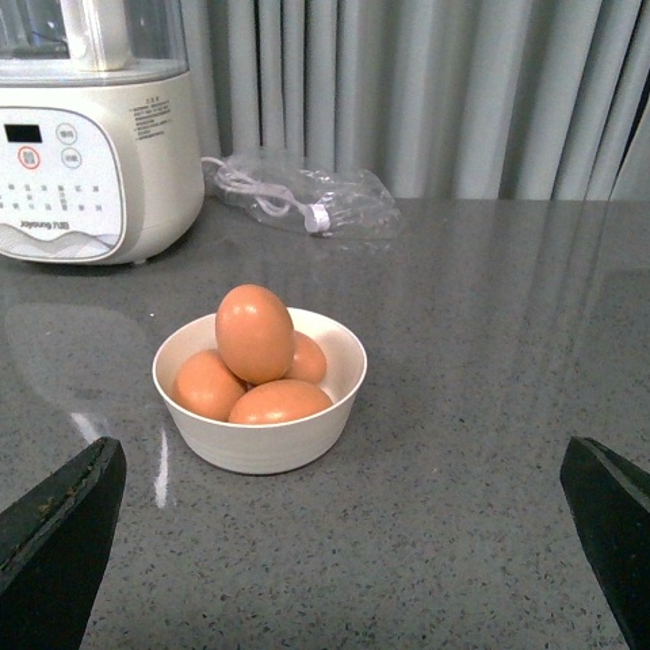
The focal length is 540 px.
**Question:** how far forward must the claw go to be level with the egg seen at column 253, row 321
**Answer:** Around 17.0 centimeters forward.

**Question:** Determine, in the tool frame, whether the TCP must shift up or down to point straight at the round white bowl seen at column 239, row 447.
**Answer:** It's down in the gripper's frame.

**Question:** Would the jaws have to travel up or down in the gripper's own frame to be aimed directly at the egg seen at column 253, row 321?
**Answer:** You'd move down.

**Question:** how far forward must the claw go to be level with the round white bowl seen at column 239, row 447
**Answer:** Around 12.9 centimeters forward.

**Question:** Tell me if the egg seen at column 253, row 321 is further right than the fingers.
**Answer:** no

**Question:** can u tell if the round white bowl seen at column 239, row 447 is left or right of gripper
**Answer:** Left.

